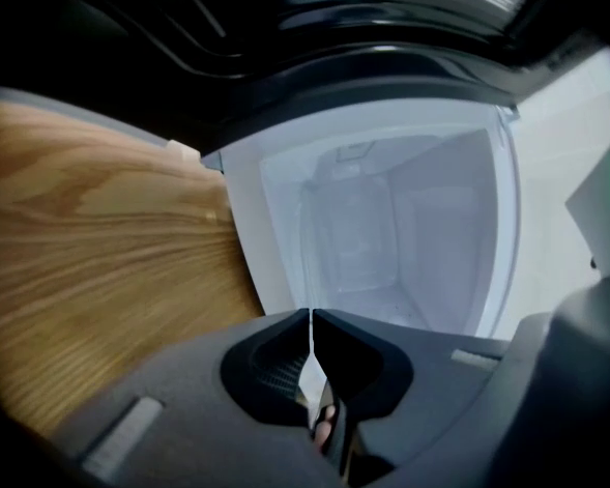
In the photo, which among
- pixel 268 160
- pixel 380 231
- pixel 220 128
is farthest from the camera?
pixel 380 231

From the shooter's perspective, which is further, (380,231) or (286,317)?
(380,231)

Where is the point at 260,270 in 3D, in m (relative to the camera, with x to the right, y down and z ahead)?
(-0.029, 0.018, 0.101)

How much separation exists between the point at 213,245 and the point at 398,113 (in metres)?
0.144

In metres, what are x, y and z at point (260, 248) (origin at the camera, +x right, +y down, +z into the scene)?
(-0.028, 0.003, 0.097)

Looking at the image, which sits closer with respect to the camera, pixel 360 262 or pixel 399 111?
pixel 399 111

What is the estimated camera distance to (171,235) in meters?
0.070

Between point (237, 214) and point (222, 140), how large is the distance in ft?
0.146

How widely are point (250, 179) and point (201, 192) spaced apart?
0.036m

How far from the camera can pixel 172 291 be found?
0.066 m

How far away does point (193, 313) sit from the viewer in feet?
0.245

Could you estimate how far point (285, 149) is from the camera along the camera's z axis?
0.273 feet

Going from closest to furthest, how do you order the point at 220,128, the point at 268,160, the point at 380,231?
the point at 220,128 → the point at 268,160 → the point at 380,231

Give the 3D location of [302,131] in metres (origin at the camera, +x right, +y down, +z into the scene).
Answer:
(-0.002, -0.064, 0.075)

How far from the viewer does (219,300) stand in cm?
9.6

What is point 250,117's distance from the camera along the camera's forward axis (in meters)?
0.058

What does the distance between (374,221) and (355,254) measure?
8.6cm

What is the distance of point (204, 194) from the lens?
0.306ft

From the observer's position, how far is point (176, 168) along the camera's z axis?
0.071 metres

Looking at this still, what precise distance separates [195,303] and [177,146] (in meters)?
0.093

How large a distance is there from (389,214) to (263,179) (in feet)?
1.017

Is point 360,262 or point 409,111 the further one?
point 360,262

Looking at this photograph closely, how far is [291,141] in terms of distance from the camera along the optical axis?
80mm
